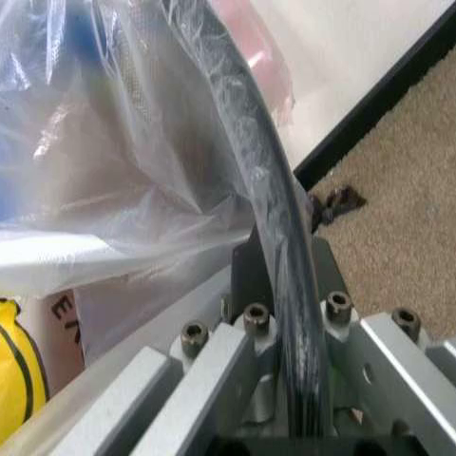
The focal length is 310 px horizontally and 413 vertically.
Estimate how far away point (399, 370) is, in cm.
6.7
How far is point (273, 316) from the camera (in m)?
0.093
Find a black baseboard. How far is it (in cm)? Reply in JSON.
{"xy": [452, 21], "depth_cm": 43.0}
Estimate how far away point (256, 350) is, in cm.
8.6
